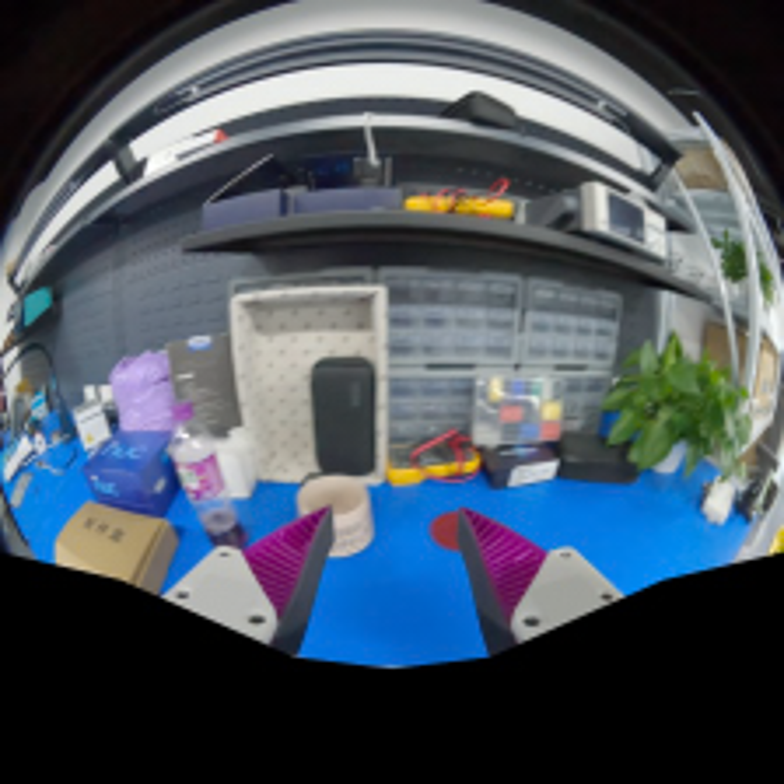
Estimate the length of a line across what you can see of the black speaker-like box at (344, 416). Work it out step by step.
Real size: about 10.0 cm
Opposite edges: (313, 416), (372, 416)
Apparent size = 372 - 313 = 59 px
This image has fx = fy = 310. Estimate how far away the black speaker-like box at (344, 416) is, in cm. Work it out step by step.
Depth = focal length * real size / apparent size = 310 * 10.0 / 59 = 52.5 cm
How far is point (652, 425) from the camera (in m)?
0.403
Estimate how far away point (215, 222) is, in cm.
38.7
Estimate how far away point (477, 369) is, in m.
0.585
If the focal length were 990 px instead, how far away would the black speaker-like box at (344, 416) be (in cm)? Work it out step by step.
Depth = focal length * real size / apparent size = 990 * 10.0 / 59 = 167.8 cm
